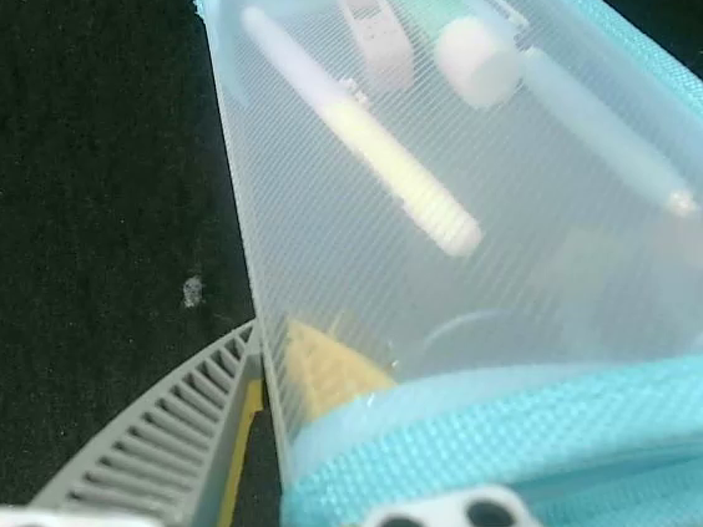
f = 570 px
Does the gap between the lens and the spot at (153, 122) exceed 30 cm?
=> no
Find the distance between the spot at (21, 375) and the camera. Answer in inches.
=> Roughly 8.6 in.
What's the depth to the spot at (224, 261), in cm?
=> That's 21.9 cm.
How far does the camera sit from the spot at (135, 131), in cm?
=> Roughly 21.9 cm from the viewpoint.
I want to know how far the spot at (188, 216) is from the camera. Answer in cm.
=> Maybe 21.9 cm.
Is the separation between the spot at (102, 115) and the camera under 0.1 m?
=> no
